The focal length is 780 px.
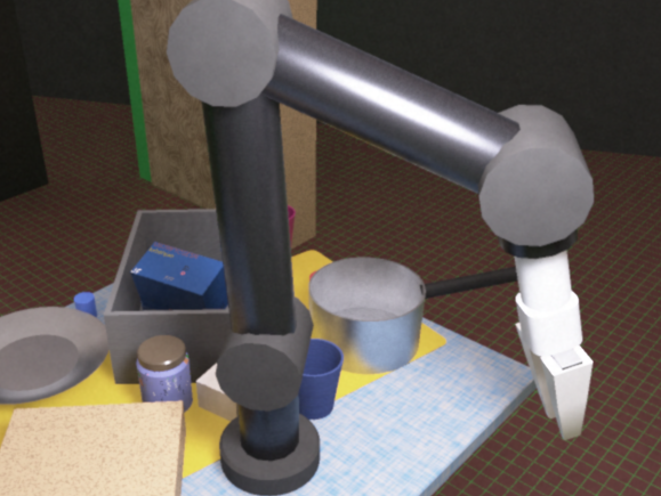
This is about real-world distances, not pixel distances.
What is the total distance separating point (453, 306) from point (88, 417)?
153.3 cm

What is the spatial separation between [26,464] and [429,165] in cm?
57.4

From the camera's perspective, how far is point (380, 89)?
67.4 centimetres

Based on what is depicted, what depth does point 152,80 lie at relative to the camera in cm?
274.8

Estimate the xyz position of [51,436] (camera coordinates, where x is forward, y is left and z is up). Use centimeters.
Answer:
(91.9, 33.6, -22.7)

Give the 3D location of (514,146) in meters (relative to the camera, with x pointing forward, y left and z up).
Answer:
(0.669, -0.156, 0.086)

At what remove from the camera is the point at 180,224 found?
1.288 m

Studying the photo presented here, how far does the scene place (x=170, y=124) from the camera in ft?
9.119

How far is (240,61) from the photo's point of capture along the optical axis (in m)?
0.657

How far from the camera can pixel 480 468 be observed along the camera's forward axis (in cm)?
177.4

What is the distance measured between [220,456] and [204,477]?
3.4 cm

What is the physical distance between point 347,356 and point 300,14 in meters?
1.411

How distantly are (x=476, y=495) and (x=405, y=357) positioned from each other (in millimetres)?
726

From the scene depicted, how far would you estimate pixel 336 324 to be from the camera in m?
1.081

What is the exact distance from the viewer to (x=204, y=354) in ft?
3.490

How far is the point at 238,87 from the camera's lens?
0.669 meters

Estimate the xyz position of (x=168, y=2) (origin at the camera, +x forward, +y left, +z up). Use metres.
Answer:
(2.529, 0.531, 0.804)
